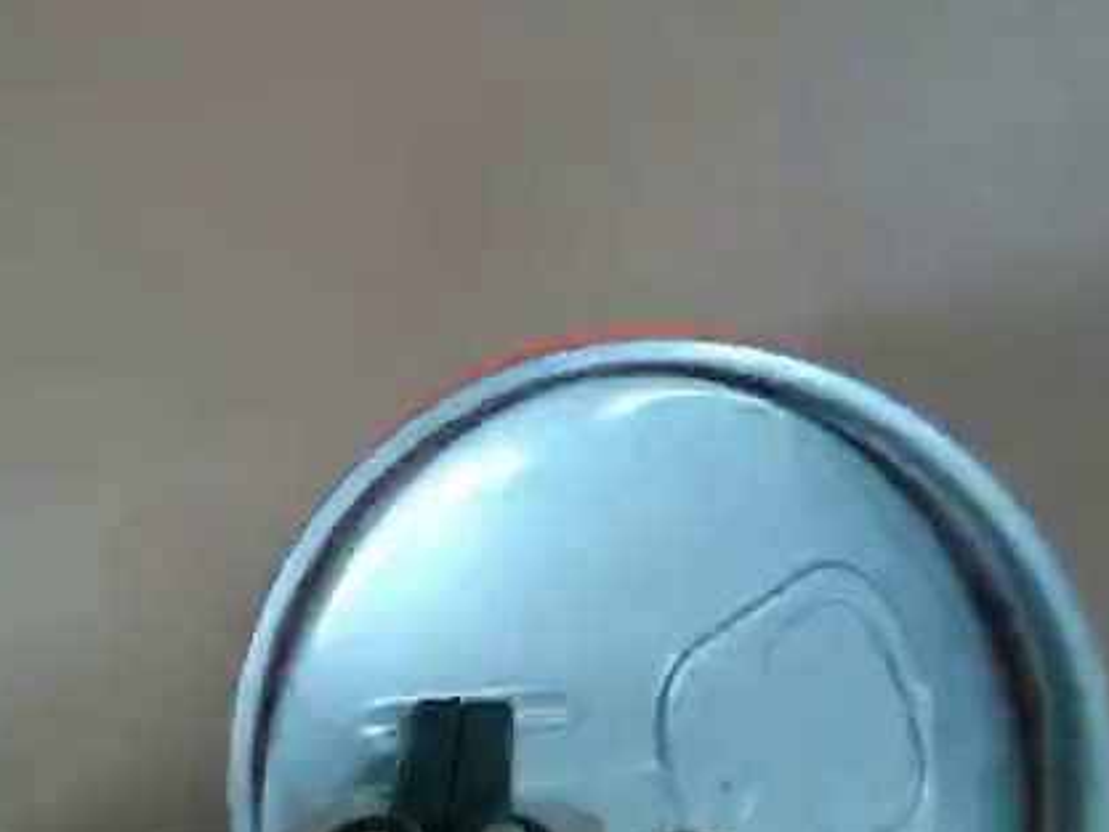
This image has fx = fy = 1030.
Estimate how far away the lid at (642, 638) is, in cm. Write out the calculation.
Actual size ≈ 13.5 cm
Edges: (277, 582), (1013, 696)
Size in pixels = √((1013 - 277)² + (696 - 582)²) = 745 px
Depth = focal length · actual size / size in pixels = 1030 · 13.5 / 745 = 18.7 cm
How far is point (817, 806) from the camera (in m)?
0.177
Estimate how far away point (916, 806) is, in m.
0.179
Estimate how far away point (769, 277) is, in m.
0.400
